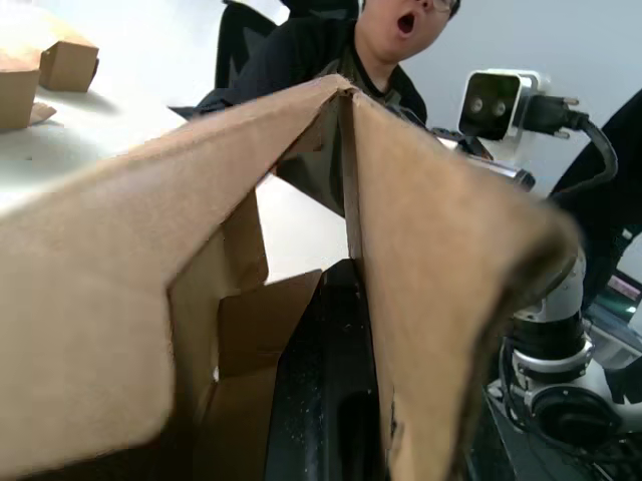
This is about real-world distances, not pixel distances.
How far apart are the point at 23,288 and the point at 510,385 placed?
1.329 ft

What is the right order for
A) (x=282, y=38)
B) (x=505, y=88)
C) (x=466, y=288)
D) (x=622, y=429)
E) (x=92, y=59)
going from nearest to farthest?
(x=466, y=288)
(x=505, y=88)
(x=622, y=429)
(x=92, y=59)
(x=282, y=38)

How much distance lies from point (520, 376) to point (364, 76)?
0.701 meters

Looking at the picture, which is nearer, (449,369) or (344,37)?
(449,369)

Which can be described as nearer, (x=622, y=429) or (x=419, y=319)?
(x=419, y=319)

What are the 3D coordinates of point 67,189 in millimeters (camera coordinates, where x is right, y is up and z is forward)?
(-40, 8, 62)

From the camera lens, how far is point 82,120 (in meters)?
0.496

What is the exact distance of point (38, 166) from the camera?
381 millimetres

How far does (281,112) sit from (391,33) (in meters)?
0.838

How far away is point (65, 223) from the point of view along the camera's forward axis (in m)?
0.060

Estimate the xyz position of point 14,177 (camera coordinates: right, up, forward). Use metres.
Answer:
(-0.278, 0.054, 0.353)

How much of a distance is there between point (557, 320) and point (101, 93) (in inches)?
25.89

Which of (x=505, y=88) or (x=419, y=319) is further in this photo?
(x=505, y=88)

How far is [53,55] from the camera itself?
0.476m

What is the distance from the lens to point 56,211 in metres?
0.061

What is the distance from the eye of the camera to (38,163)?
0.385 meters

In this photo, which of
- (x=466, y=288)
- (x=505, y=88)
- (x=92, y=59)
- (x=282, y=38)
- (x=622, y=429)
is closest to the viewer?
(x=466, y=288)

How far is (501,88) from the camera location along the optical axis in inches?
9.50

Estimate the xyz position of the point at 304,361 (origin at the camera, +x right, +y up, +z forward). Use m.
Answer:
(-0.003, -0.020, 0.063)

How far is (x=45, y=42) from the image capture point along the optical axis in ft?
1.530

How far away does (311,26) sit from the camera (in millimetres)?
835

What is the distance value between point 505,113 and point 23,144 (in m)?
0.441

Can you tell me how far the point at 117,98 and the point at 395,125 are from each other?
0.668 m
